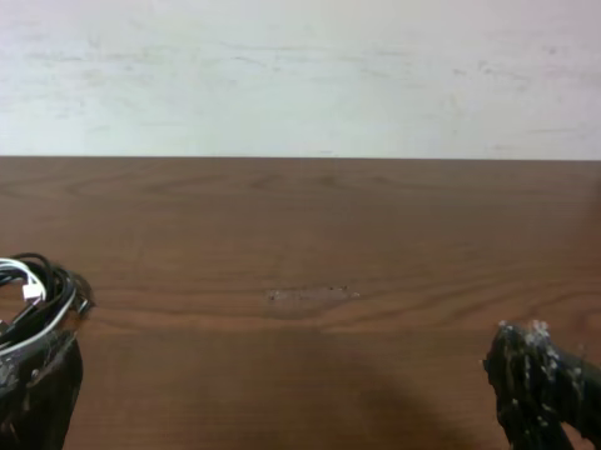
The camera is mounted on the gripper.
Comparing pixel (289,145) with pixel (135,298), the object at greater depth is pixel (289,145).
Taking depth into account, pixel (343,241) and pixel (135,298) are 215 millimetres apart.
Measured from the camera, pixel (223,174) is 561 millimetres away.
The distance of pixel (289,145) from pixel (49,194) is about 332 millimetres.
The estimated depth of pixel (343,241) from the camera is 438 millimetres.
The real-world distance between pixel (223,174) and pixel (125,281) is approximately 239 millimetres.
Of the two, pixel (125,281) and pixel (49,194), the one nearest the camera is pixel (125,281).
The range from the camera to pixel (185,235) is 431 millimetres.
